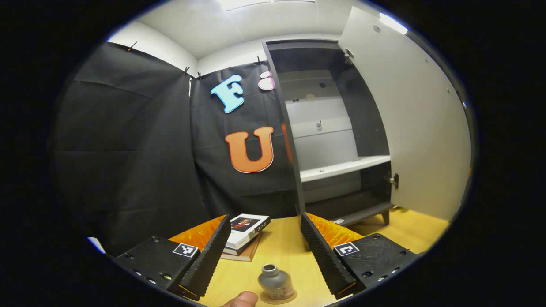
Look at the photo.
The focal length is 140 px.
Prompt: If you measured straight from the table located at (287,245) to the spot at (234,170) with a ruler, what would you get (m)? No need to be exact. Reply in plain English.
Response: Taking depth into account, the table located at (287,245) and the spot at (234,170) are 0.55 m apart.

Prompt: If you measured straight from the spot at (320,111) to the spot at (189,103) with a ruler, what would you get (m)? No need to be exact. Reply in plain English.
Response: Taking depth into account, the spot at (320,111) and the spot at (189,103) are 0.89 m apart.

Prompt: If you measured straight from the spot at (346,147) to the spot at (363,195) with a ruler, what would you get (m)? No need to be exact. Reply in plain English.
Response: Taking depth into account, the spot at (346,147) and the spot at (363,195) are 0.27 m apart.

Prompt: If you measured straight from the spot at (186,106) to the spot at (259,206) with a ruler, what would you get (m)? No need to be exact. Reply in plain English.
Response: Taking depth into account, the spot at (186,106) and the spot at (259,206) are 0.91 m apart.

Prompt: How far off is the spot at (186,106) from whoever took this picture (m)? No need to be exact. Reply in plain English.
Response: Along the camera's viewing axis, the spot at (186,106) is 0.82 m out.

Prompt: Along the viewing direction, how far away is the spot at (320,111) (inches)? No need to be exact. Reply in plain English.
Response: The spot at (320,111) appears at a camera distance of 25 in.

